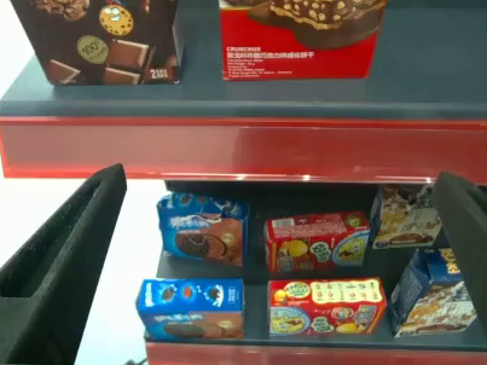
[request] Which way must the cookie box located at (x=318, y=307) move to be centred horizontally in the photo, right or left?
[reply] Left
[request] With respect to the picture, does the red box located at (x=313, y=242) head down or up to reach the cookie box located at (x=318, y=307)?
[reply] Down
